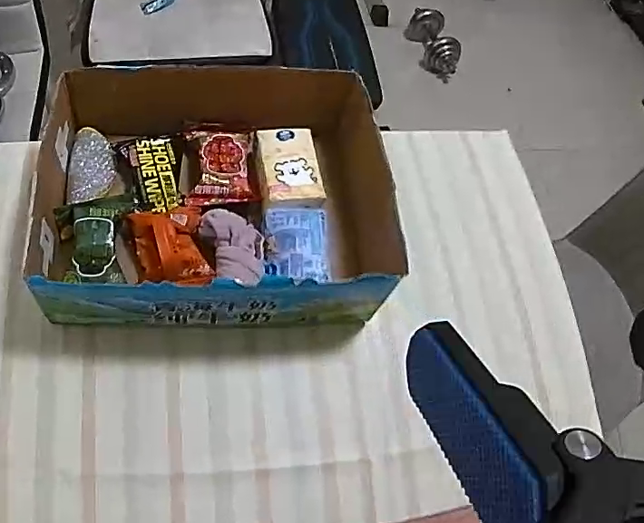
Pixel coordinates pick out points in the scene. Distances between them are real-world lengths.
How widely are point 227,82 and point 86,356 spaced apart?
33.5cm

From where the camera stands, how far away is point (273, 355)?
57.2cm

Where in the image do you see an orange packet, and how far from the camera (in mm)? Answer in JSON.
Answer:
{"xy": [166, 246], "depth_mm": 537}

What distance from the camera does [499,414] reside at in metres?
0.095

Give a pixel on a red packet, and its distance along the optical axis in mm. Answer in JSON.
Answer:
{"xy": [220, 165], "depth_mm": 604}

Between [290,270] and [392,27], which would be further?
[392,27]

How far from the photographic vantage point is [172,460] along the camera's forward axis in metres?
0.498

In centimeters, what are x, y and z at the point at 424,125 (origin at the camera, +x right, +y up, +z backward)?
(34.1, 42.3, -174.9)

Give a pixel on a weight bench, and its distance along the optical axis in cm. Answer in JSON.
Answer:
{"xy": [329, 11], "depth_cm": 168.1}

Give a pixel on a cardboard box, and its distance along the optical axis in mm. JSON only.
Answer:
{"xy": [384, 174], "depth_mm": 555}

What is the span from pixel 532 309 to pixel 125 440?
1.647 feet

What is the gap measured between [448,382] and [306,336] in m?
0.487

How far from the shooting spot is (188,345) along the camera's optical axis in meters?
0.553

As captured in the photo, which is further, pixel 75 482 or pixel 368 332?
pixel 368 332

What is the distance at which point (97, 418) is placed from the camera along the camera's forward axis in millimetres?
496

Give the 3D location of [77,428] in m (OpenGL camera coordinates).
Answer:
(-0.224, -0.170, -0.486)

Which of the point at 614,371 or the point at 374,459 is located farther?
the point at 614,371

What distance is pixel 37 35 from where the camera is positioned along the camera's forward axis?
1.026 meters

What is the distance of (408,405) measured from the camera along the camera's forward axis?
586mm

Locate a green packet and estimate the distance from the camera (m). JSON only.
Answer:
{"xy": [93, 242], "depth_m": 0.512}

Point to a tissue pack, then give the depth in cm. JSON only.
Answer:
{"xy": [290, 165], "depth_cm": 61.1}

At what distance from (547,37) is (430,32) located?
70.4cm

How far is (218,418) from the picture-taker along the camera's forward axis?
1.737 ft
